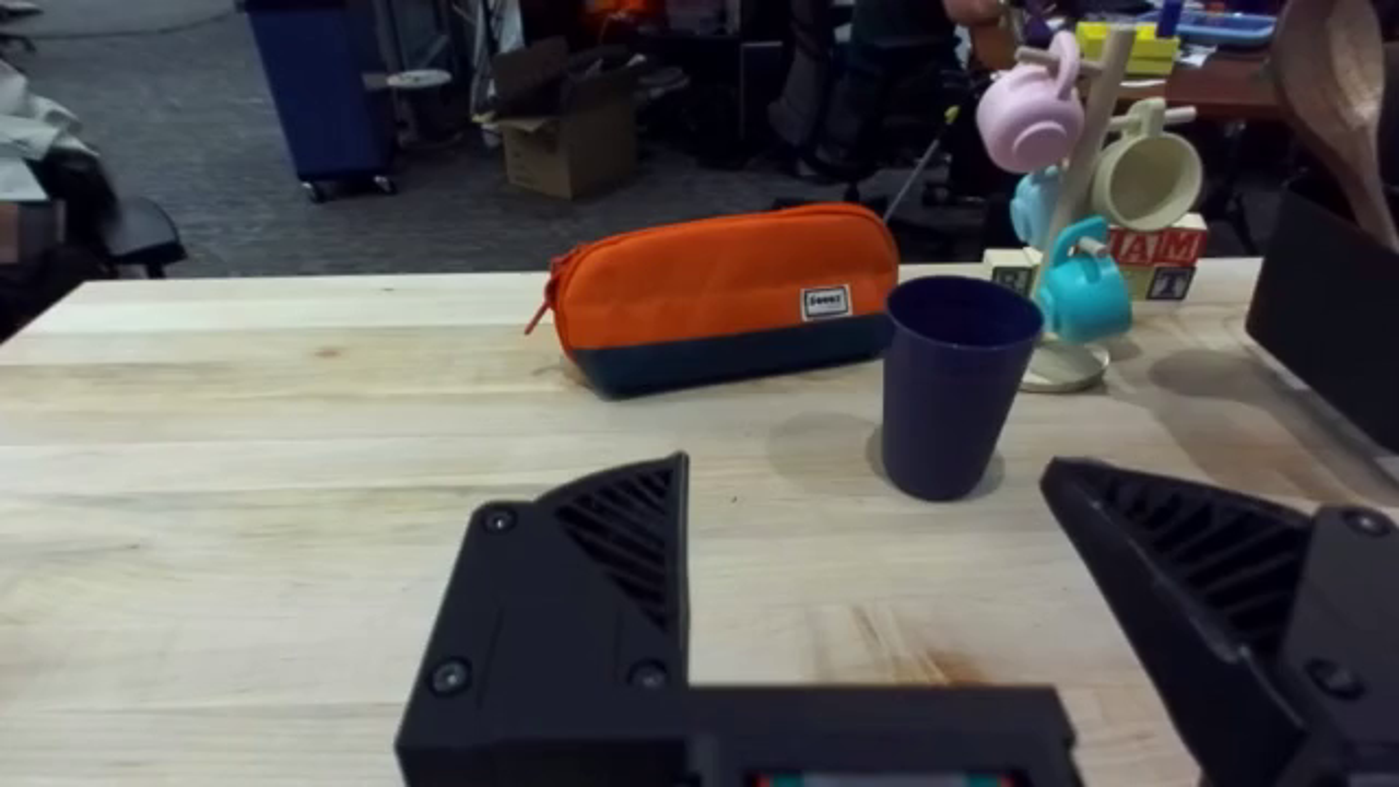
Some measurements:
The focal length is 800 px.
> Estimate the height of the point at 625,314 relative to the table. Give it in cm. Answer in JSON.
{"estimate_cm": 5.4}
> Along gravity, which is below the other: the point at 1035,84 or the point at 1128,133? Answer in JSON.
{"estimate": "point at 1128,133"}
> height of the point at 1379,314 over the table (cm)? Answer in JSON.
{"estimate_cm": 9.5}
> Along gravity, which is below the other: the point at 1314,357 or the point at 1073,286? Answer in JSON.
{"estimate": "point at 1314,357"}
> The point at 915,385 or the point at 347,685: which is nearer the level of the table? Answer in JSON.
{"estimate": "point at 347,685"}
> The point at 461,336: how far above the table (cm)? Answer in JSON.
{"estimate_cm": 0.0}
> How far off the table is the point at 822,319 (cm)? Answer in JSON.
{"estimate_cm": 3.6}
